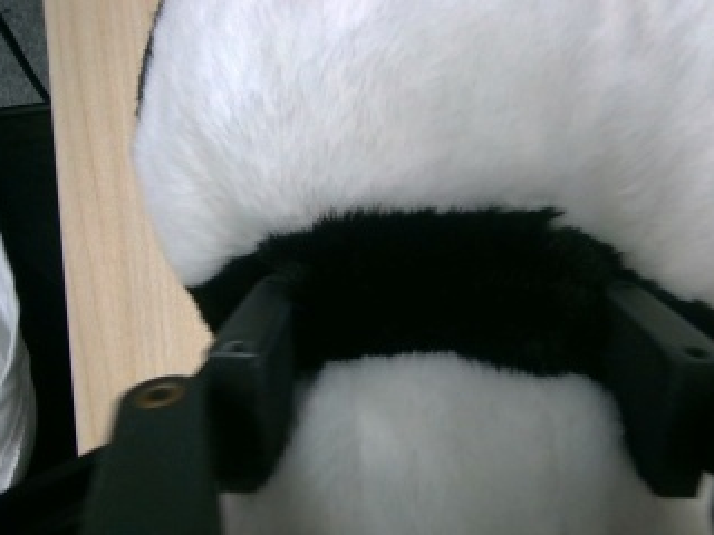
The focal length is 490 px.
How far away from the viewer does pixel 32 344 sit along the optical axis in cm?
28.5

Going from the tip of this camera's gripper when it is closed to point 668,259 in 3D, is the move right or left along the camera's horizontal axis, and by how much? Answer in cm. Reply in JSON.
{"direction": "right", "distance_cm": 3.8}

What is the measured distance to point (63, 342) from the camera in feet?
0.96

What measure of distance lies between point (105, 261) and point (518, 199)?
0.15 meters

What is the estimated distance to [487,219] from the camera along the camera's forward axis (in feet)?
0.26

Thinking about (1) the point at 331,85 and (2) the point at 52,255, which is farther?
(2) the point at 52,255

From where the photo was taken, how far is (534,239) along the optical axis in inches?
3.14

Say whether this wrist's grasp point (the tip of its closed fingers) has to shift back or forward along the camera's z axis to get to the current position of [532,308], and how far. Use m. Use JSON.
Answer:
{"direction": "back", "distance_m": 0.027}

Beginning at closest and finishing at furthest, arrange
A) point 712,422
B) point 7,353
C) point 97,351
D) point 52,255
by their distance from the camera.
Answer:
point 712,422, point 97,351, point 7,353, point 52,255

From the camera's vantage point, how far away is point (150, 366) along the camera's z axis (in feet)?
0.55

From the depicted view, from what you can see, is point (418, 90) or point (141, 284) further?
point (141, 284)

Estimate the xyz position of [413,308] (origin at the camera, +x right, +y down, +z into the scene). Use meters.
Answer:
(0.010, 0.007, 0.087)

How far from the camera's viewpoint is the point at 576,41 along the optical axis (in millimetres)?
68

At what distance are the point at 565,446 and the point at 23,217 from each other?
33.3cm

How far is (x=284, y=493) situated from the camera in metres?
0.07

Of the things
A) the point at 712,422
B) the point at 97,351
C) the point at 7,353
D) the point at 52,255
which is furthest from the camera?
the point at 52,255

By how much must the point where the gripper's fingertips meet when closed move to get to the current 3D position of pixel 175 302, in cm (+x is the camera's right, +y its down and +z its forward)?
(-7.9, 0.3, 6.0)

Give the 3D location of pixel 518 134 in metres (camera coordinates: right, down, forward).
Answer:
(0.025, -0.020, 0.072)

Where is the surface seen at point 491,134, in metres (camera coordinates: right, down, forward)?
(0.020, -0.020, 0.072)

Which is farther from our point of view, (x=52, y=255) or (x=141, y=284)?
(x=52, y=255)

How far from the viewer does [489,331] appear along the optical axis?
0.281 feet

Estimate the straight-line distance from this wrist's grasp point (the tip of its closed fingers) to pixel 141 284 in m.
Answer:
0.11

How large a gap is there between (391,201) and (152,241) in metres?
0.12

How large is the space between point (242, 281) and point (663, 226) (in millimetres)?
76

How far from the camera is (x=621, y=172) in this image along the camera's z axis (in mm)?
74

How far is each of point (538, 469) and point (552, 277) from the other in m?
0.03

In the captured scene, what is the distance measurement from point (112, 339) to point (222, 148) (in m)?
0.12
